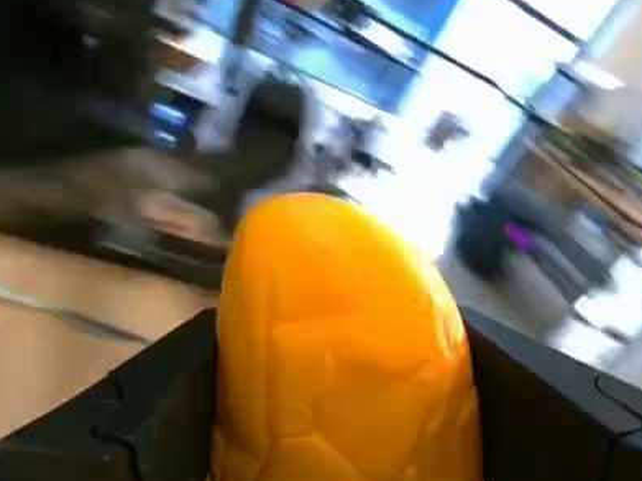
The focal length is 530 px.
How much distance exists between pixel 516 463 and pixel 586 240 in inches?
144.06

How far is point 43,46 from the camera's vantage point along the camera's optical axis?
155mm

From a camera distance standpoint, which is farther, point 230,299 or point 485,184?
point 485,184

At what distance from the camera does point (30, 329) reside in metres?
0.511

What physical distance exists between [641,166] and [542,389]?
4.236m

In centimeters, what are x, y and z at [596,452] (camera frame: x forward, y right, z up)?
(6.3, 3.2, -2.4)

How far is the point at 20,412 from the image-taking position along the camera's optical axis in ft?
1.444

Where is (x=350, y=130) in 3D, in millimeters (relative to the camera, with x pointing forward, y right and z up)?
(3738, 199, 763)

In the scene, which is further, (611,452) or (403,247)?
(403,247)

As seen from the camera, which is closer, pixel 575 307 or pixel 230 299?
pixel 230 299

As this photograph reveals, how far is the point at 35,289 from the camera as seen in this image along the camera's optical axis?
0.553 m

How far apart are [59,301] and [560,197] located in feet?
11.316

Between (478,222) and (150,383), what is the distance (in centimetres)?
372.3

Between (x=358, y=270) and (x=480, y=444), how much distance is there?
36 mm

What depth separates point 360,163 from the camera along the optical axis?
3613mm

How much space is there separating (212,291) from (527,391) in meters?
0.649

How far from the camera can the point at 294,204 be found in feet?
0.296

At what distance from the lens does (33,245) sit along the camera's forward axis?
601mm

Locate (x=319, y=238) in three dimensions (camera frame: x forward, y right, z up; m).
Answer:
(0.086, 0.000, 0.000)

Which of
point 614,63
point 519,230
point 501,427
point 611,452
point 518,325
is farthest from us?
point 614,63

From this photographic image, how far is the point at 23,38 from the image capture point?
15.3 cm

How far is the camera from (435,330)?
8.5 centimetres

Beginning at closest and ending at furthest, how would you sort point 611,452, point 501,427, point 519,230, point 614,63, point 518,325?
1. point 611,452
2. point 501,427
3. point 518,325
4. point 519,230
5. point 614,63
